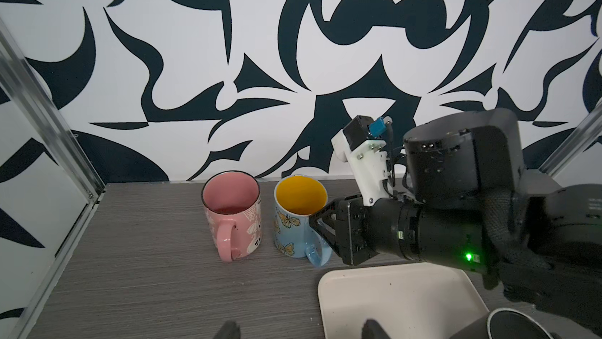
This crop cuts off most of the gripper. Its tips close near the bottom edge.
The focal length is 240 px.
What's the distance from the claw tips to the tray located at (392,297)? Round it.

about 36 centimeters

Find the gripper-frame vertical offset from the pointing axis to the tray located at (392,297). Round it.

down by 23 centimeters

